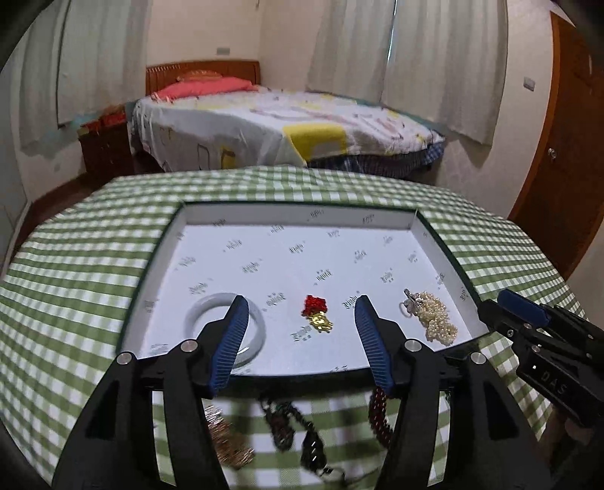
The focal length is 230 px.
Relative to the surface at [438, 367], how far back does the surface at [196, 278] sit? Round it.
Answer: 6 inches
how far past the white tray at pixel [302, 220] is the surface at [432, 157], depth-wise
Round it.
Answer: 38 inches
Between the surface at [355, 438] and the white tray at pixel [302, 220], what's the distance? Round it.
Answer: 10 inches
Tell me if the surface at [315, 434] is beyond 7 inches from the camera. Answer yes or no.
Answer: no
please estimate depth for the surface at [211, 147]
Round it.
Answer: 27 inches
